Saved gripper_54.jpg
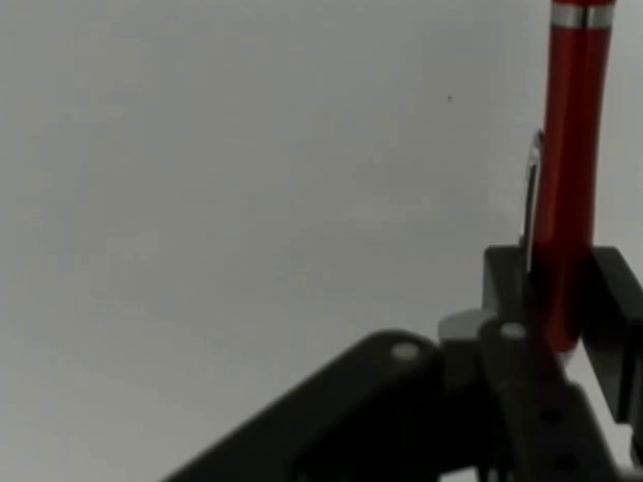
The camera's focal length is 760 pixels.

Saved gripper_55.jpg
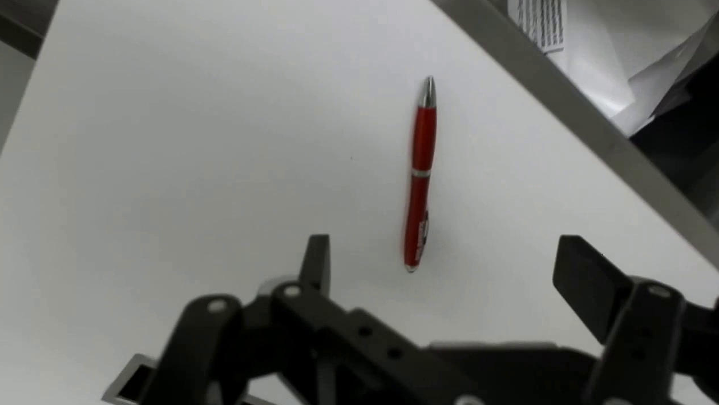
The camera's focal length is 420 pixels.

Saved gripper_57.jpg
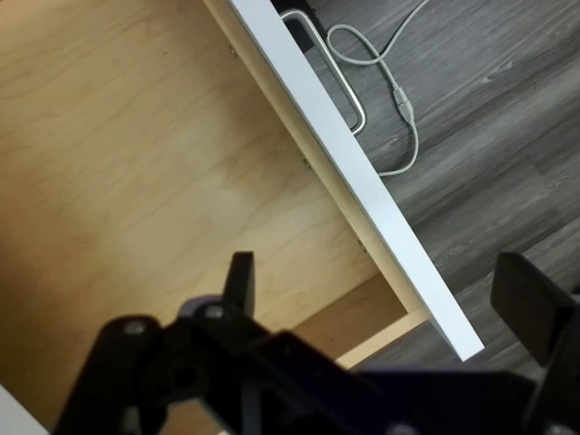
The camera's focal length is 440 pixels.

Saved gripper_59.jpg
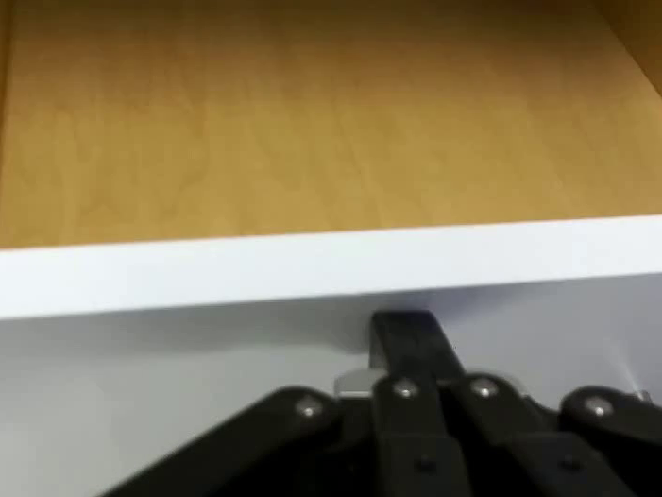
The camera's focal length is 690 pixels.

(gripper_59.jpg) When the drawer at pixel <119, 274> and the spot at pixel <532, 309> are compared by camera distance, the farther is the spot at pixel <532, 309>.
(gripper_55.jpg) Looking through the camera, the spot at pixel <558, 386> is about 3.3 inches away.
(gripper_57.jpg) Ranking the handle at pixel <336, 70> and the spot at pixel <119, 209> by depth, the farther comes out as the handle at pixel <336, 70>.
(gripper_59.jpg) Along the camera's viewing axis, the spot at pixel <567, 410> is 4.9 inches out.
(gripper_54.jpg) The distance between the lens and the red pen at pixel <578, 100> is 5.9 inches.
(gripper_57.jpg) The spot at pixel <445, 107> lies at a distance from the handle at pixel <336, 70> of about 11.7 inches.
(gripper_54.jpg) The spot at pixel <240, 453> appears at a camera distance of 3.9 inches.
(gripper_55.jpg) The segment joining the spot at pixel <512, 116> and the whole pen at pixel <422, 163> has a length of 2.3 inches.
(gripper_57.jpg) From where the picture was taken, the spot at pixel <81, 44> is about 13.5 inches away.
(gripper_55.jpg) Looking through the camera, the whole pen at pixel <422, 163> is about 10.0 inches away.
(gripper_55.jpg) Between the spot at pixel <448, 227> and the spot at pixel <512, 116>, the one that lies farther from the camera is the spot at pixel <448, 227>.
